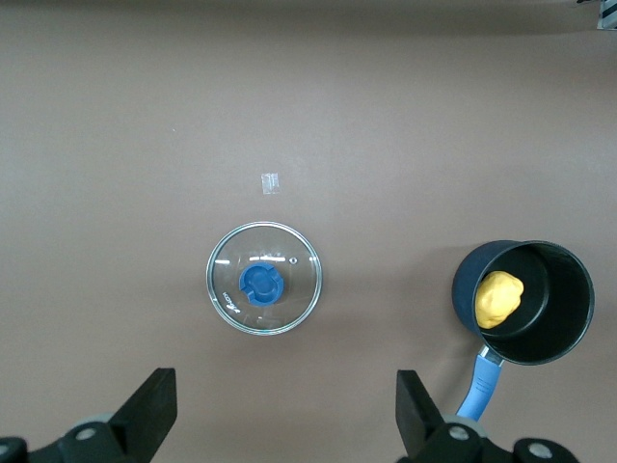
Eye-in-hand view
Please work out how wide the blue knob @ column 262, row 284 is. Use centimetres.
Maybe 5.3 centimetres.
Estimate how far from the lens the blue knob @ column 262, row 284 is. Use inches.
20.1 inches.
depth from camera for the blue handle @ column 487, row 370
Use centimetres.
50.1 centimetres, roughly.
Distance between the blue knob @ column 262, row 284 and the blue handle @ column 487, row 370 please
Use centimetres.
32.6 centimetres or so.
